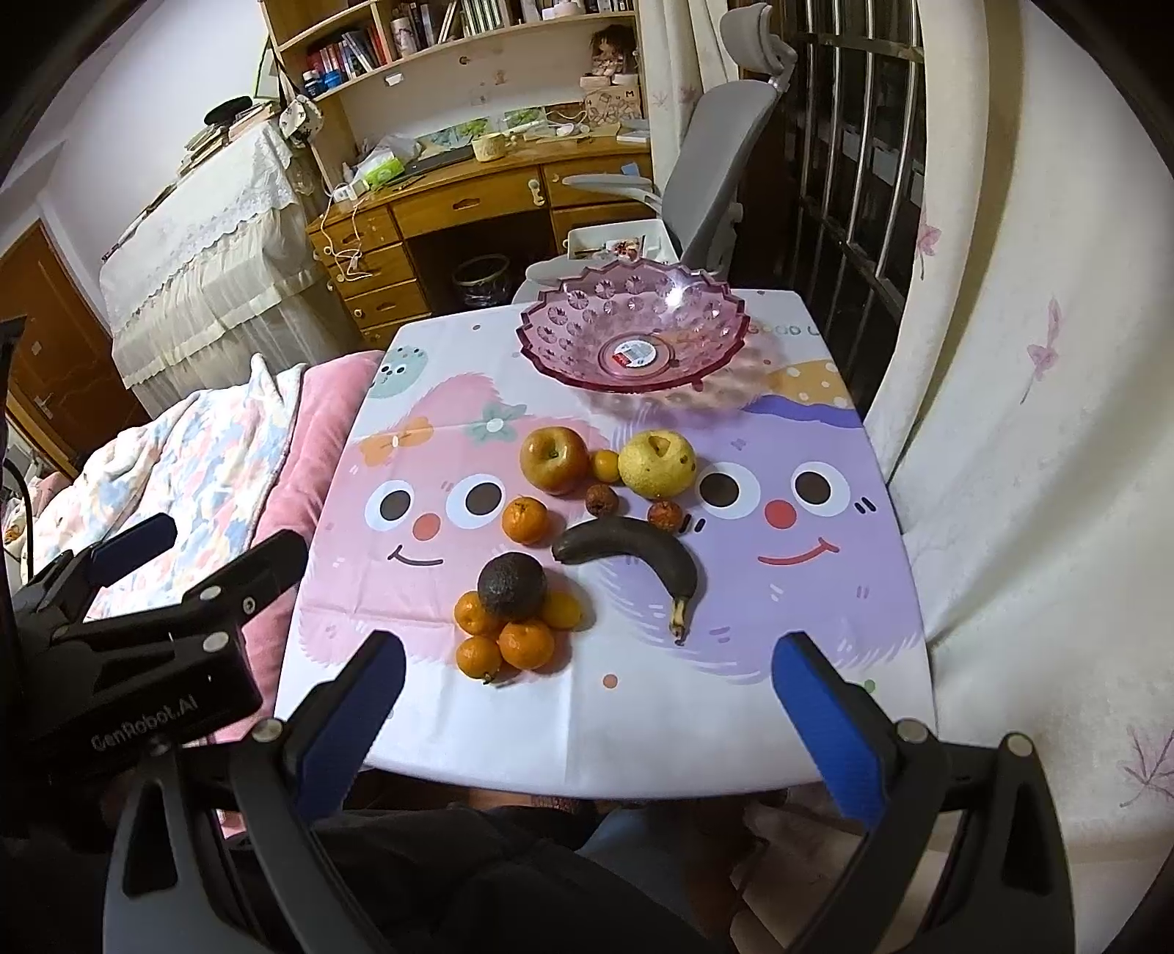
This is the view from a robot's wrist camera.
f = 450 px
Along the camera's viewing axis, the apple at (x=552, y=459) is 16.6 inches out.
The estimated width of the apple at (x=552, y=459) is 2.6 inches.
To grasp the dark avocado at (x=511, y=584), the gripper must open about 2.2 inches.
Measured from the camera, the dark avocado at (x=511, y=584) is 13.6 inches away.
